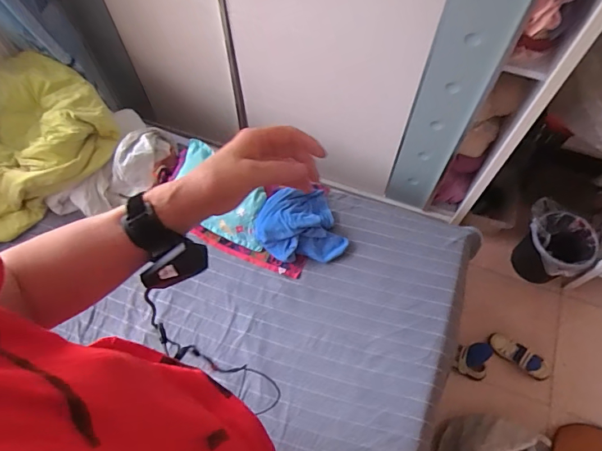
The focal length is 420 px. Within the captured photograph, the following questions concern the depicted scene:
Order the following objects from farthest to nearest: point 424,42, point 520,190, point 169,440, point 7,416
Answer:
point 520,190 → point 424,42 → point 169,440 → point 7,416

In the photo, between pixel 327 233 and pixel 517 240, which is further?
pixel 517 240

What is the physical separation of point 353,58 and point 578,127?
2.607 ft

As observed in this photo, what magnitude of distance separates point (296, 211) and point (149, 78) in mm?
1097

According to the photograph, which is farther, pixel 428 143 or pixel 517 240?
pixel 517 240

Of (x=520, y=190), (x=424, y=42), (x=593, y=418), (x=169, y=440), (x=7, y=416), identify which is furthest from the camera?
(x=520, y=190)

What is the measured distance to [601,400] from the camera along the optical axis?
1730mm

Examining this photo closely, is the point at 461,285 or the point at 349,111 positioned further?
the point at 349,111

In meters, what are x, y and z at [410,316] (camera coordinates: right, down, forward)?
(0.354, 0.292, 1.357)

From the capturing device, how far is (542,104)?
4.036 ft

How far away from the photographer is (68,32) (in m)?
1.554

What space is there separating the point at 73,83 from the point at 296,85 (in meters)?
0.849

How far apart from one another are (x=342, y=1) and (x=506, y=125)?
755 millimetres

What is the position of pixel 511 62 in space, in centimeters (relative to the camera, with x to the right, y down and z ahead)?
(62.2, -48.3, 124.6)

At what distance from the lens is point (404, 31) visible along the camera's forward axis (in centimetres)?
133.9

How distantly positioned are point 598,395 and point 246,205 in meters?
1.648

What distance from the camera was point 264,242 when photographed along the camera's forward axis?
4.635ft

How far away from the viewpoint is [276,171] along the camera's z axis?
419 mm

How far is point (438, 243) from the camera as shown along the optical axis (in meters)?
1.475

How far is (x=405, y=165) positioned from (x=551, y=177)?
33.39 inches

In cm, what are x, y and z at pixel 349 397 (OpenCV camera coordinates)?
(14.5, 51.3, 125.7)

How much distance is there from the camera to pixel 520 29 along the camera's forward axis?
1079 mm

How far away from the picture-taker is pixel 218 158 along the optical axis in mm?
409
